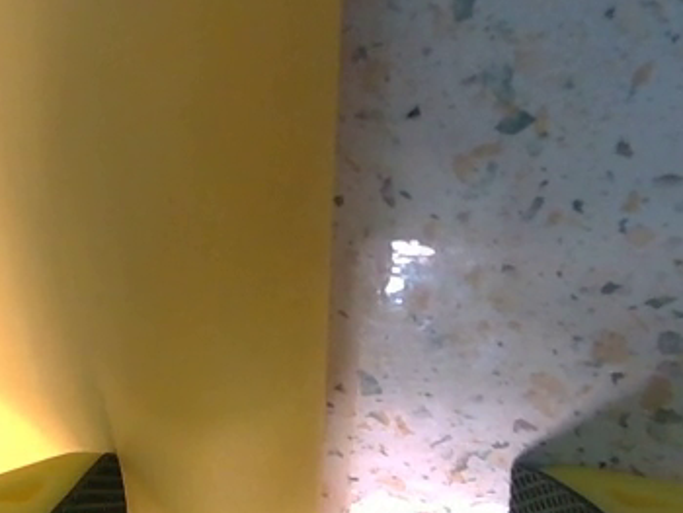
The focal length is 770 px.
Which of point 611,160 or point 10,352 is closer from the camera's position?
point 611,160

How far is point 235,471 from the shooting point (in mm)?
94

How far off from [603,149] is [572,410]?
31mm

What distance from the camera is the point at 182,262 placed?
8.1 centimetres

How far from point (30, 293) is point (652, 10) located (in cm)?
7.5

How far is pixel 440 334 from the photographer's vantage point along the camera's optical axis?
84mm

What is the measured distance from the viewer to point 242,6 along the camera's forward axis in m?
0.07

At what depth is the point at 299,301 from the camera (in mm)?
82

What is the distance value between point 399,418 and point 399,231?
0.03m

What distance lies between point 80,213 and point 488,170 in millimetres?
44

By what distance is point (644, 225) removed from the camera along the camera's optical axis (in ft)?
0.24

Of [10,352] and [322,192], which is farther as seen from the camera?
[10,352]

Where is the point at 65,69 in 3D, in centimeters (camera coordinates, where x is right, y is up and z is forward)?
(-2.8, 1.9, 7.5)

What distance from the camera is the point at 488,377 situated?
85 millimetres

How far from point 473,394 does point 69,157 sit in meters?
0.05

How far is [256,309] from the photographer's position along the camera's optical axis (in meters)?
0.08

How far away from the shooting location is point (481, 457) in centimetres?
9.2

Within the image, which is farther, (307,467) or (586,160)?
(307,467)

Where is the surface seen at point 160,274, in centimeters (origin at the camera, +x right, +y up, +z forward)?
(-2.0, -0.2, 8.3)

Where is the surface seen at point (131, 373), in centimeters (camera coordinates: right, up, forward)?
(-2.5, -1.4, 9.2)
